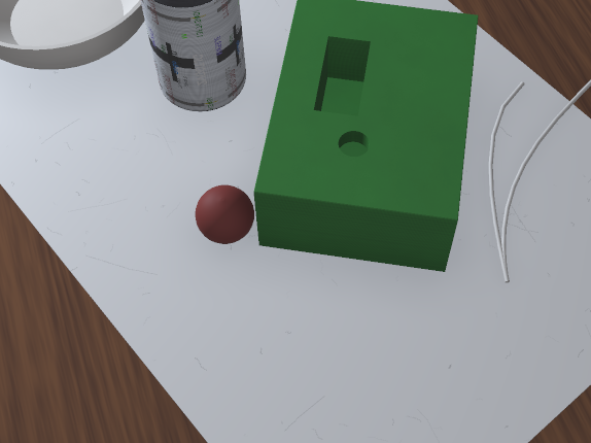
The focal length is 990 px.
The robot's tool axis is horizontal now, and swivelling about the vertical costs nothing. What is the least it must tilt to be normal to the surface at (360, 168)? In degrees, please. roughly 90 degrees
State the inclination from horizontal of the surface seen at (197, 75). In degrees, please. roughly 90 degrees
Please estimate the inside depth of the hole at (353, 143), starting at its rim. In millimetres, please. roughly 13 mm
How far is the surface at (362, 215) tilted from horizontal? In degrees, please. roughly 90 degrees
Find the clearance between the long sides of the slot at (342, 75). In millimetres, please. roughly 29 mm
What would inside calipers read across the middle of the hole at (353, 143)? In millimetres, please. roughly 20 mm
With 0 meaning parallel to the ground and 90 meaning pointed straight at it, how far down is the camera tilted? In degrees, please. roughly 61 degrees
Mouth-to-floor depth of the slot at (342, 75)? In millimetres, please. roughly 46 mm
